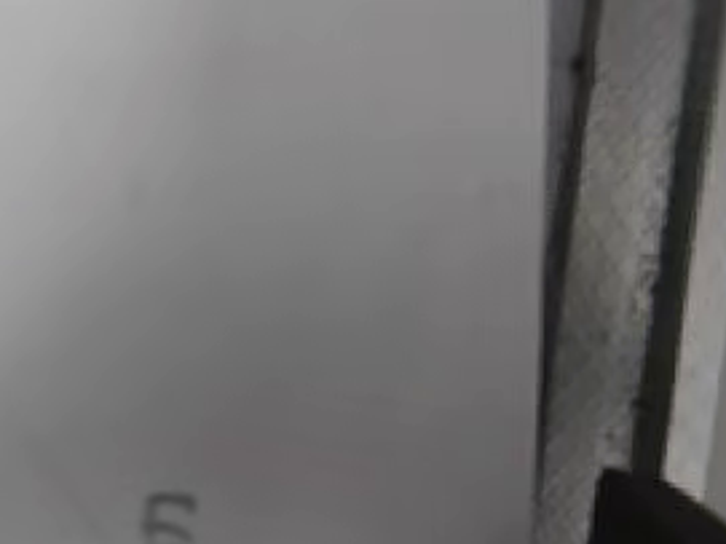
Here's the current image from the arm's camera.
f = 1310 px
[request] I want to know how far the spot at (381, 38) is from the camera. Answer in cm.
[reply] 10.6 centimeters
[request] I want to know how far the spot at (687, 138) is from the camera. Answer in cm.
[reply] 13.6 centimeters
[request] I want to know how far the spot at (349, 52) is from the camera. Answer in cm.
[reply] 10.5 centimeters
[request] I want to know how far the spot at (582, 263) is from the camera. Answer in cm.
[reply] 13.8 centimeters
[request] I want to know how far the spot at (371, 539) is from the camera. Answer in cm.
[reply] 11.1 centimeters
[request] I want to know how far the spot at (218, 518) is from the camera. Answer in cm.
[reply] 11.0 centimeters
